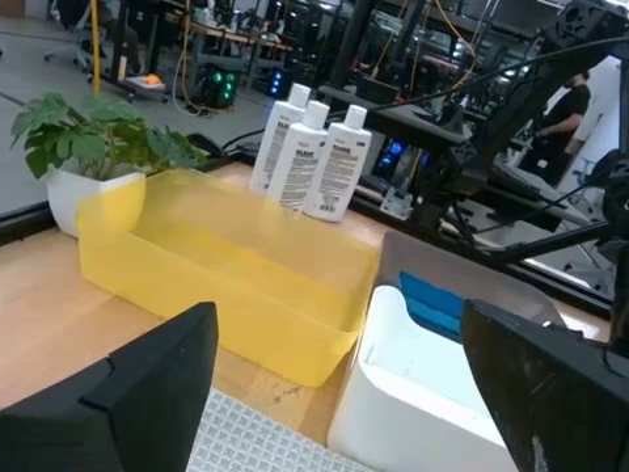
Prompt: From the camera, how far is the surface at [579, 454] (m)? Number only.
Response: 0.070

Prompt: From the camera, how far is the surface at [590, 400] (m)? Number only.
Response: 0.067

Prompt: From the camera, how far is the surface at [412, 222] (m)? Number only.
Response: 0.763

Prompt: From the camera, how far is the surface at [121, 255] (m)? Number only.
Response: 0.337

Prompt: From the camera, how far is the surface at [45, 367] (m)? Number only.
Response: 0.270

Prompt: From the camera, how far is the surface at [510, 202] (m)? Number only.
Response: 1.139

